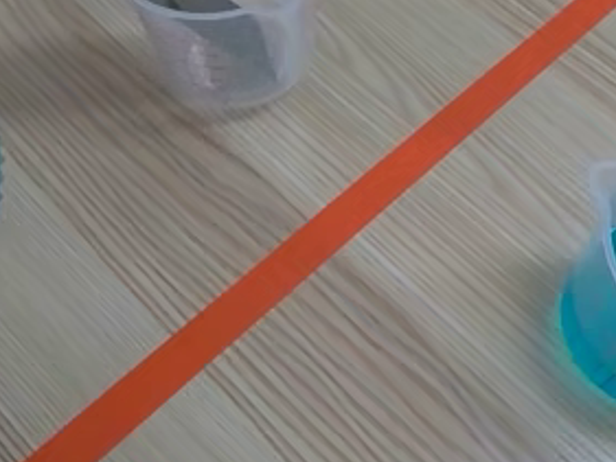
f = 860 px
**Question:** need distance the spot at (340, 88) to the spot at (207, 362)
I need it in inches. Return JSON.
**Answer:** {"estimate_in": 6.0}

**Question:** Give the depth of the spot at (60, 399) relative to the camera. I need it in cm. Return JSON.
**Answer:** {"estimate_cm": 37.0}

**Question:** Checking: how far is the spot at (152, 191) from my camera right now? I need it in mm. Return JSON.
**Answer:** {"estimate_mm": 412}

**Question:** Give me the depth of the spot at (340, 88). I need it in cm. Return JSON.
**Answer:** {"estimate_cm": 44.0}

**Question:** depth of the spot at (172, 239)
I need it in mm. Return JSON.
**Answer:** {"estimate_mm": 402}

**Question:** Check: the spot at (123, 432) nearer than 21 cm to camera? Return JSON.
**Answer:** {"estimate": false}

